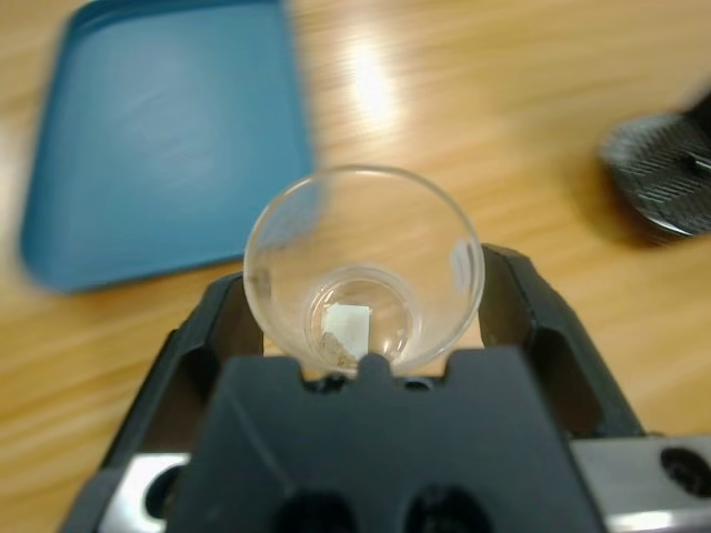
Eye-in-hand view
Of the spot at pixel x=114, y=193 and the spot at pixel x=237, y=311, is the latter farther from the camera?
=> No.
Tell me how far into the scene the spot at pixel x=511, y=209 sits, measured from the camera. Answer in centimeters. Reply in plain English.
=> Estimated at 20.6 centimeters.
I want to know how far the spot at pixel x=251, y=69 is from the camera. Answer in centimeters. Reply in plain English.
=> About 23.4 centimeters.
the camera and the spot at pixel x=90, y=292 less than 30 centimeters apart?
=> Yes.
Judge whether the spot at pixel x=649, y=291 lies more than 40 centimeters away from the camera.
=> No.
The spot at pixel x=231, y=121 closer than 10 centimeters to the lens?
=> No.
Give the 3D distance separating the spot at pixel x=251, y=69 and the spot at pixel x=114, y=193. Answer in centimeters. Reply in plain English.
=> 12.6 centimeters
